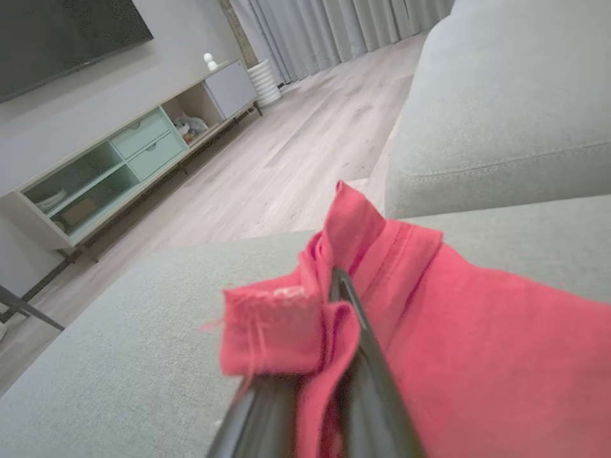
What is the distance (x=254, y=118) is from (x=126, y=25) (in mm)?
1123

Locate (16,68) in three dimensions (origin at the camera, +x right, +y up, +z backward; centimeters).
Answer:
(-153.1, 85.2, -169.7)

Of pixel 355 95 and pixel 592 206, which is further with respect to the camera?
pixel 355 95

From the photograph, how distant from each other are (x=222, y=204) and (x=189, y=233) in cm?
22.7

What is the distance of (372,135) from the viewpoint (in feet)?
4.905

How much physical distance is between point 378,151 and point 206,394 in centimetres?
125.1

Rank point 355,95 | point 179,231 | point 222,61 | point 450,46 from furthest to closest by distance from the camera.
point 222,61 → point 355,95 → point 179,231 → point 450,46

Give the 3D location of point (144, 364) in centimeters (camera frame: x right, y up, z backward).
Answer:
(-14.2, -12.0, -27.1)

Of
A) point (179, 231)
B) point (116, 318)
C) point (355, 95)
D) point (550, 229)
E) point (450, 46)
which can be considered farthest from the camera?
point (355, 95)

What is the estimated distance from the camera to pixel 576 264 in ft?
0.584

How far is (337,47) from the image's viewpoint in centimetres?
334.3

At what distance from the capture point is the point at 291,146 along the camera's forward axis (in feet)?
6.133

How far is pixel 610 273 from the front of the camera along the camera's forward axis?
0.537ft

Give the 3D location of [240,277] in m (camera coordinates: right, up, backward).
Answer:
(-0.068, -0.051, -0.328)

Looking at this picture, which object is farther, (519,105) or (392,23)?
(392,23)

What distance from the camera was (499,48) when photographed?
57.3 cm

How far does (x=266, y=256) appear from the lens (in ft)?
1.136

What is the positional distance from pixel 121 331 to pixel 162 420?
166 millimetres

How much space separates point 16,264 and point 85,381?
1.923m

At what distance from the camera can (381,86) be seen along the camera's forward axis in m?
2.074

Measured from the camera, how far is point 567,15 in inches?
22.17

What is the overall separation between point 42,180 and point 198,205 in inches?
31.30

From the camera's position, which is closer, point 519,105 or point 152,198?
point 519,105
